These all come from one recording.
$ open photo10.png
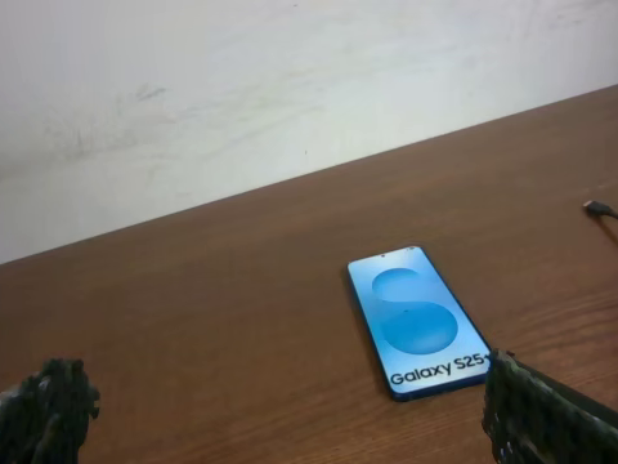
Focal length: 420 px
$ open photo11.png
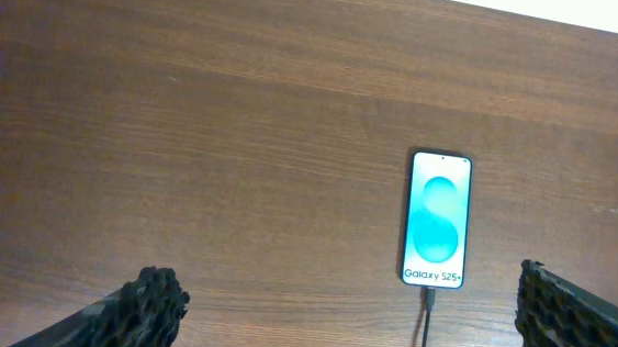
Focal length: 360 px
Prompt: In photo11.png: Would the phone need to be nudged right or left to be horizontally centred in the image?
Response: left

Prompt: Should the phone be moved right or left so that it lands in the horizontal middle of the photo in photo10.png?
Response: left

